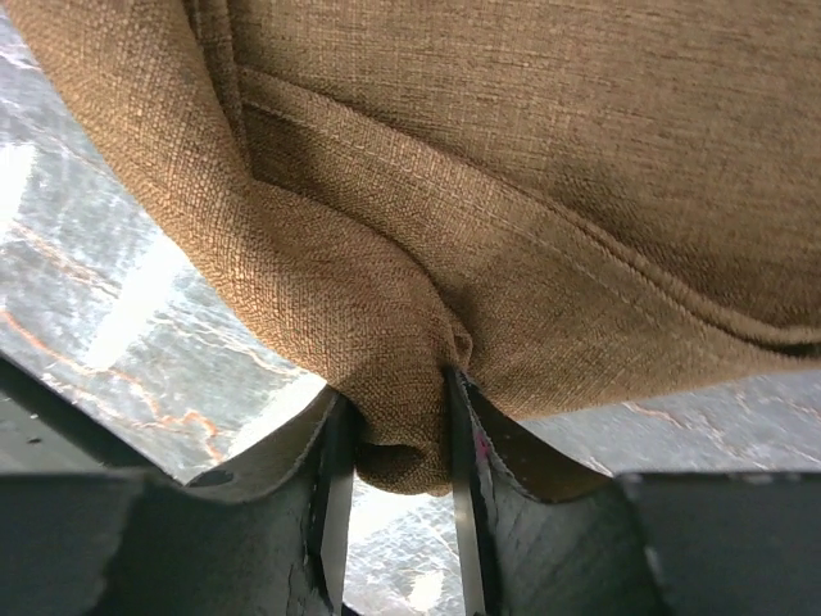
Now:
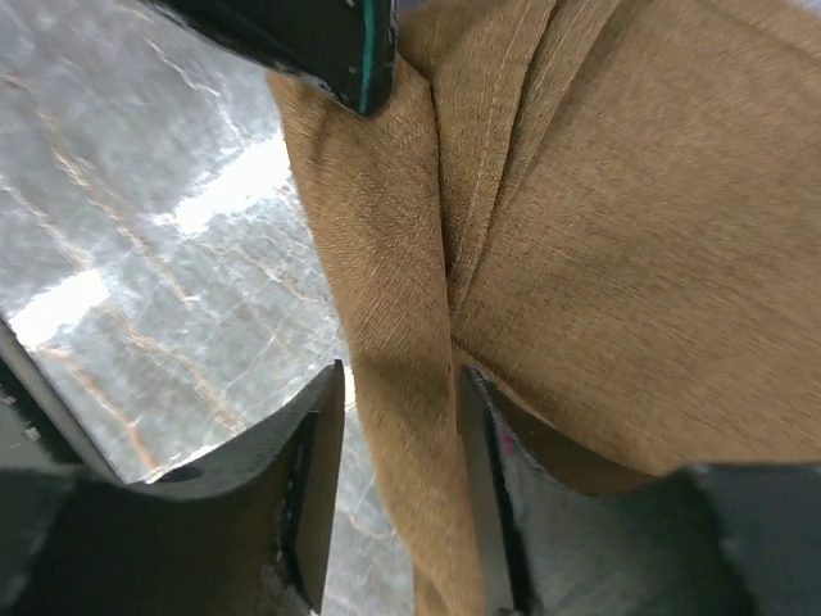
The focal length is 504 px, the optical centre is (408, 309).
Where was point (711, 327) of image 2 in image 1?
out of view
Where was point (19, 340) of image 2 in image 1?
out of view
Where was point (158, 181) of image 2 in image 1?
out of view
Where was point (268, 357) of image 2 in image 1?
[74, 180]
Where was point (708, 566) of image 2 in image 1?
on the gripper
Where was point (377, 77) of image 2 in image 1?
moved
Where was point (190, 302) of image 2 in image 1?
out of view
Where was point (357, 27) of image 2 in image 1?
moved
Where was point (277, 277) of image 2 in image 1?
[23, 62]
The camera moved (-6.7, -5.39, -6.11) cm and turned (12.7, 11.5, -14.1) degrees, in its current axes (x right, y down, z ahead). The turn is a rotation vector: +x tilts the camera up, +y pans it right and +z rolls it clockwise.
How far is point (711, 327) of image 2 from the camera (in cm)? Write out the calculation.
In image 1: out of view, so can't triangulate
Depth by eye: about 17.8 cm
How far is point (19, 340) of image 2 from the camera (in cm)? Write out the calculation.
In image 1: out of view, so can't triangulate
Depth by eye: about 20.9 cm
